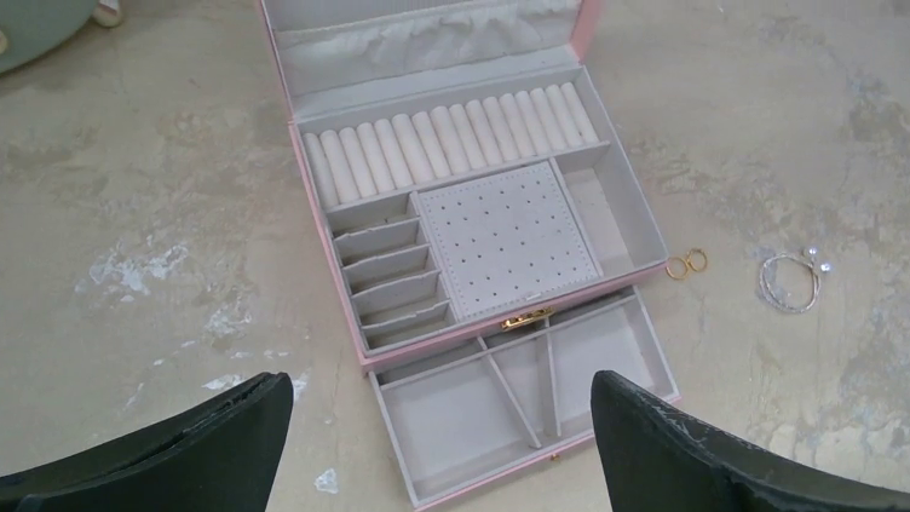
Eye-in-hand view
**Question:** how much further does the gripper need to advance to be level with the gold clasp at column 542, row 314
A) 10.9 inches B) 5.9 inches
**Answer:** B

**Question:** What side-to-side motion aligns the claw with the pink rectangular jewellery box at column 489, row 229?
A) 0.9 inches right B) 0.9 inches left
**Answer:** A

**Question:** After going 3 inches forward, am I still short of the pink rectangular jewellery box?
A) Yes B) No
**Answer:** A

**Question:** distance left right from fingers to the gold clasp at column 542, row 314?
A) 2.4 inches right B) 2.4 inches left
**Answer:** A

